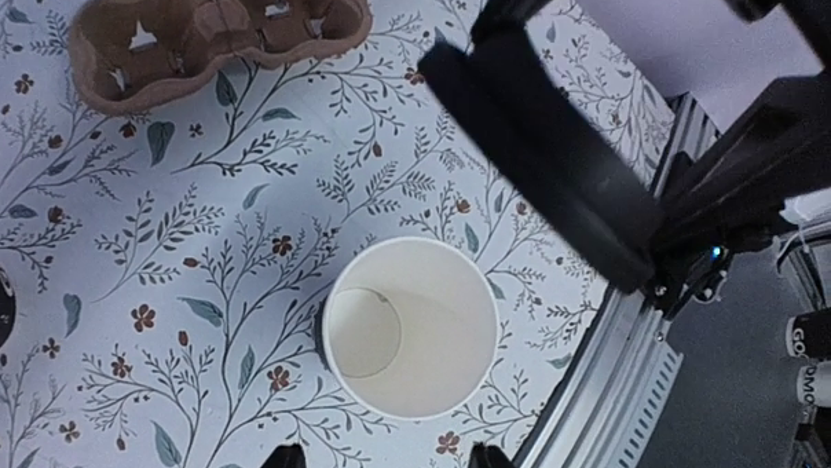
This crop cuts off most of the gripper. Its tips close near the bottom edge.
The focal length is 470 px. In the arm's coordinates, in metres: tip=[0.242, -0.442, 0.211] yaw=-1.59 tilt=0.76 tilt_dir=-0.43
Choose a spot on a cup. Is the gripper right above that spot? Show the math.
Cup: pixel (407, 321)
Going straight down, the gripper lands at: (274, 382)
Error right in the picture ≈ 0.087 m
Error up in the picture ≈ 0.042 m
Picture right, in the arm's axes = (cos(yaw), sin(yaw)) = (cos(-1.59), sin(-1.59)) = (-0.019, -1.000)
Picture up, in the arm's axes = (-sin(yaw), cos(yaw)) = (1.000, -0.019)
Move = error right × picture right + error up × picture up = 0.087 × (-0.019, -1.000) + 0.042 × (1.000, -0.019) = (0.040, -0.088) m
Target = tip + move = (0.242, -0.442) + (0.040, -0.088) = (0.282, -0.530) m
Length of the move = √(0.040² + (-0.088)²) = 0.097 m
Lined up (within 0.02 m)? 0.097 ≥ 0.02, so no
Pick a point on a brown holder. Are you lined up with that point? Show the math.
Brown holder: pixel (288, 7)
Going straight down, the gripper lands at: (274, 382)
Error right in the picture ≈ -0.009 m, after correcting for the viewing angle (in raw pixels, the point is right of the landing spot)
Error up in the picture ≈ 0.288 m
Picture right, in the arm's axes = (cos(yaw), sin(yaw)) = (cos(-1.59), sin(-1.59)) = (-0.019, -1.000)
Picture up, in the arm's axes = (-sin(yaw), cos(yaw)) = (1.000, -0.019)
Move = error right × picture right + error up × picture up = -0.009 × (-0.019, -1.000) + 0.288 × (1.000, -0.019) = (0.288, 0.004) m
Target = tip + move = (0.242, -0.442) + (0.288, 0.004) = (0.530, -0.438) m
Length of the move = √(0.288² + 0.004²) = 0.288 m
Lined up (within 0.02 m)? 0.288 ≥ 0.02, so no
